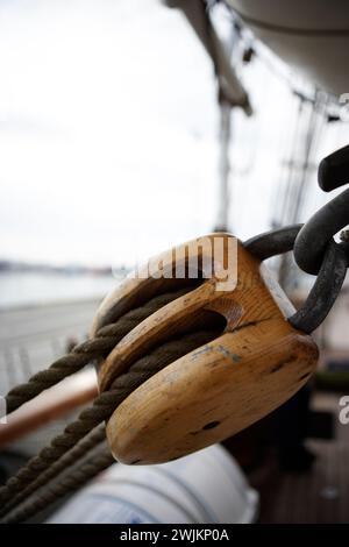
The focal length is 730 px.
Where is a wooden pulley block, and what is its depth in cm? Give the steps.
Location: (213, 366)
Edges: (132, 463), (262, 263)
Apparent size = √((262 − 132)² + (463 − 263)²) = 239 px
True size ≈ 20.0 cm
Depth = focal length × true size ÷ apparent size = 730 × 20.0 ÷ 239 = 61.1 cm
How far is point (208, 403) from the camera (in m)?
0.593
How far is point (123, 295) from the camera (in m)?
0.675
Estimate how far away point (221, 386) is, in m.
0.587
